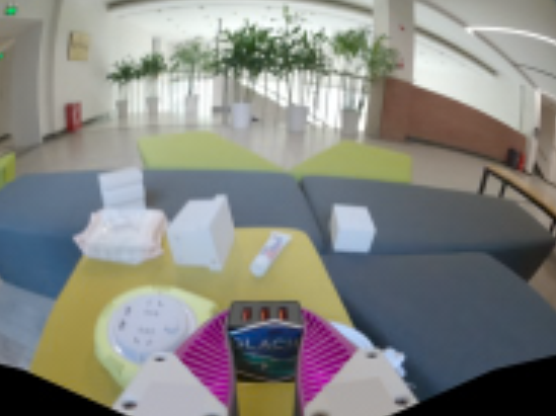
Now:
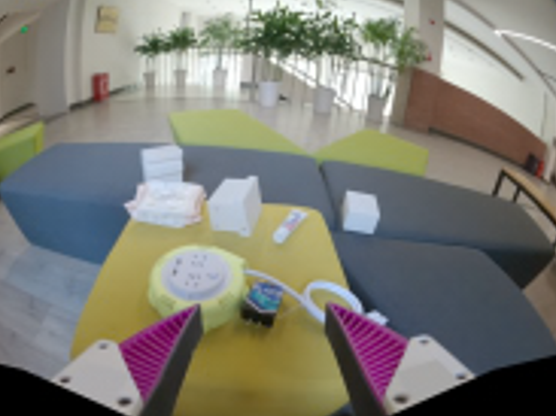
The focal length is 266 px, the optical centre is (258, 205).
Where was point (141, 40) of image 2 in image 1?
[113, 68]
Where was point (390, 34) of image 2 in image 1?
[360, 45]
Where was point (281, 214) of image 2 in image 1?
[258, 239]
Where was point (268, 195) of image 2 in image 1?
[242, 218]
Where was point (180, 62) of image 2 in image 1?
[152, 89]
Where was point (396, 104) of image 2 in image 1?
[370, 116]
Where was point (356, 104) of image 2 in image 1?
[330, 121]
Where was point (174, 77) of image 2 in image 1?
[147, 105]
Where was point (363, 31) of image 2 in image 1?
[332, 44]
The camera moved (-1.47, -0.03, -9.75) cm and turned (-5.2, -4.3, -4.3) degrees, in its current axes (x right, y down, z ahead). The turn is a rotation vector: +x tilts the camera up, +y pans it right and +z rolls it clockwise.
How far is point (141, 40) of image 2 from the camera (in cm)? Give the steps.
Same point in image 1: (113, 68)
Lens distortion: too large to triangulate
Depth ≈ 522.1 cm
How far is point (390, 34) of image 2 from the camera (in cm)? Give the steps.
Same point in image 1: (360, 45)
Lens distortion: too large to triangulate
Depth ≈ 311.5 cm
